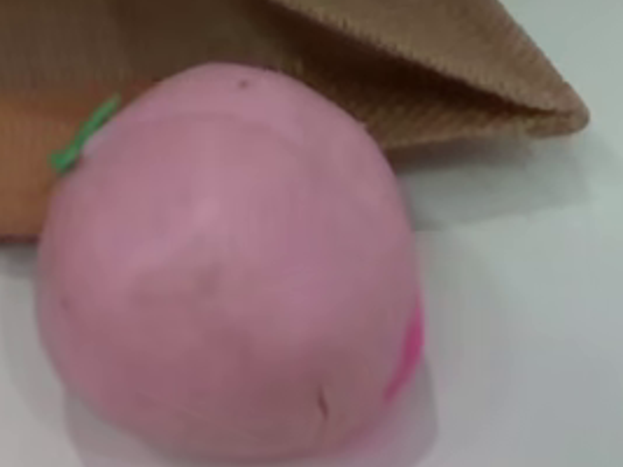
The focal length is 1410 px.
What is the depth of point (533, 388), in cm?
24.3
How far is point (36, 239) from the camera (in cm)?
26.4
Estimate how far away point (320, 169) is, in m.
0.22
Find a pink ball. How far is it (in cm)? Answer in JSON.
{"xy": [232, 269], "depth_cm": 20.9}
